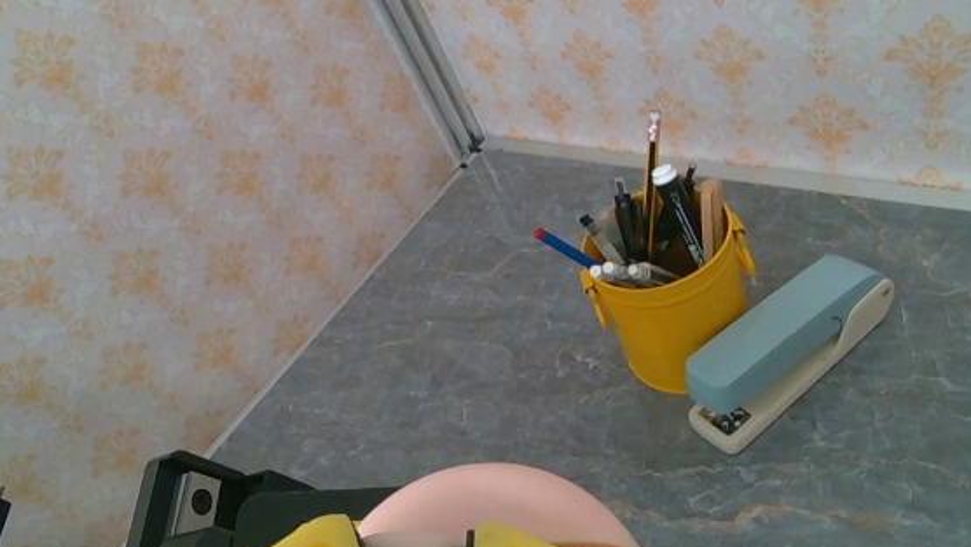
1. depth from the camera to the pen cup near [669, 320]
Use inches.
around 16.8 in
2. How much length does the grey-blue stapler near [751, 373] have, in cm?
around 14.6 cm
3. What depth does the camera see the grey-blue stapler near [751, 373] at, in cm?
around 40.7 cm
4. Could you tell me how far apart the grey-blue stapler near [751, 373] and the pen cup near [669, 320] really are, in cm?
around 5.6 cm
